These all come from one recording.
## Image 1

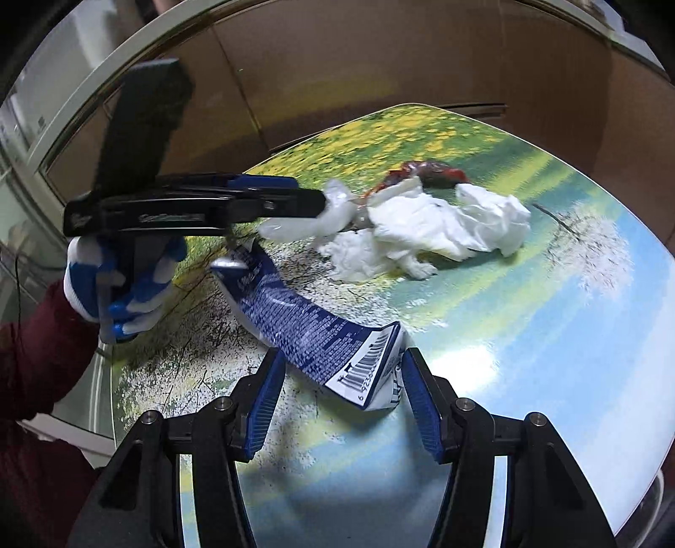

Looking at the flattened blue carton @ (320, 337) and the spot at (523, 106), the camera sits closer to the flattened blue carton @ (320, 337).
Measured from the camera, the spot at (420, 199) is 18.0cm away.
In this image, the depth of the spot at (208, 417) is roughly 6.8cm.
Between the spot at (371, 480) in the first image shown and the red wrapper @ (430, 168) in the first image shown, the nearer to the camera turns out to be the spot at (371, 480) in the first image shown.
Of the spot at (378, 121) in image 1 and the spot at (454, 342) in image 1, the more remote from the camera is the spot at (378, 121) in image 1.
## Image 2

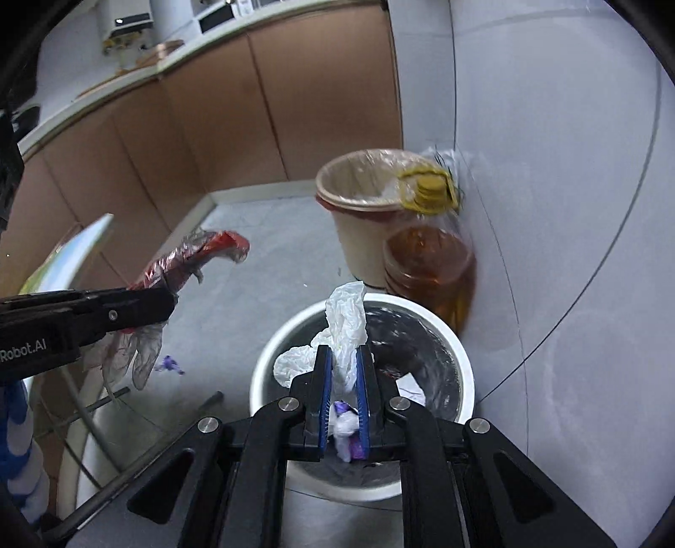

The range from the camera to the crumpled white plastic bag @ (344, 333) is 12.1cm.
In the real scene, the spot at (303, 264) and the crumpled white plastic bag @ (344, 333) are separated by 68.3cm, point to point.
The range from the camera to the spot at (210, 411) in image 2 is 51.9cm.
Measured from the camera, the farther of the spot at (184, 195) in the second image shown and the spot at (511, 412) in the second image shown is the spot at (184, 195) in the second image shown.
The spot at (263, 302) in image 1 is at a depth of 15.3cm.
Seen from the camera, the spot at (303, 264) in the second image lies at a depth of 78.7cm.
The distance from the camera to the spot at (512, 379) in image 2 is 23.1cm.
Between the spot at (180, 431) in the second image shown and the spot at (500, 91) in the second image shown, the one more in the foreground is the spot at (500, 91) in the second image shown.
